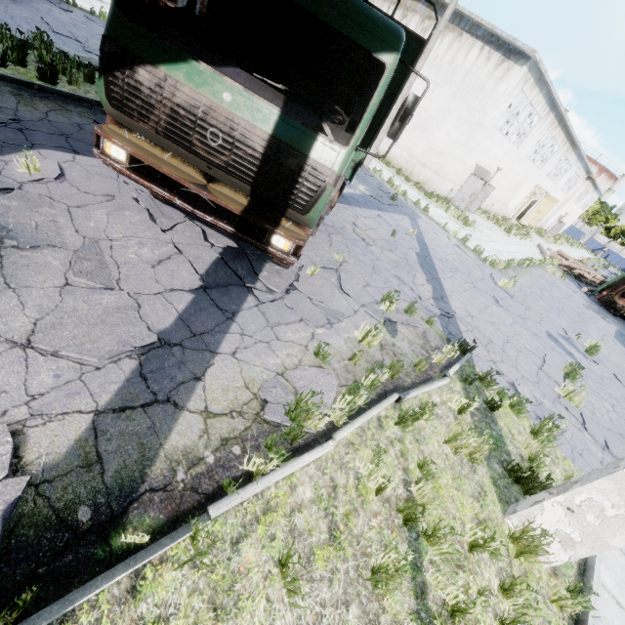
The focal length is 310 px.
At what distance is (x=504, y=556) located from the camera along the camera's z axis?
3621 mm

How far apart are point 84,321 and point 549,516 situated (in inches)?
224

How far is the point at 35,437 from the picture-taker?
247cm

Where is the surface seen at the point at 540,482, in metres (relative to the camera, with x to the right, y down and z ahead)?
(3.23, 2.42, 4.43)

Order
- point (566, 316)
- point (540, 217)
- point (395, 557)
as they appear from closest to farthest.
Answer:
point (395, 557) < point (566, 316) < point (540, 217)

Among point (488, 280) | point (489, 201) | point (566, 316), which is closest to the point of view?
point (488, 280)

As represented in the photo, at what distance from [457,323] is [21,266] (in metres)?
8.14

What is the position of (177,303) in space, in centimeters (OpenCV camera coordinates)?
(-179, -12, 413)

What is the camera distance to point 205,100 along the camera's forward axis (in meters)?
3.38

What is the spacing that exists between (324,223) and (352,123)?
3471 millimetres

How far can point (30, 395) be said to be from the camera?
266 centimetres

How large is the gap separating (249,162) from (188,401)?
108 inches

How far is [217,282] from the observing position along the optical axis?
15.5 ft

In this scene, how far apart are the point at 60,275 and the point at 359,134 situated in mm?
3791

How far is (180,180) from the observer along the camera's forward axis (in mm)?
3809

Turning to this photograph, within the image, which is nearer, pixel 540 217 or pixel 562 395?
pixel 562 395

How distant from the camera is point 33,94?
21.1 feet

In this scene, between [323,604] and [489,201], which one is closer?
[323,604]

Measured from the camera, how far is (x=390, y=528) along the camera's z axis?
3240 mm

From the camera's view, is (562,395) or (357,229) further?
(357,229)

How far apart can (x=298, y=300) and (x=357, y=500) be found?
309 centimetres

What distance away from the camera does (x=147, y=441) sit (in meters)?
2.80

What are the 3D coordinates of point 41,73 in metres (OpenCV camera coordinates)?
(-6.09, -5.37, 7.02)
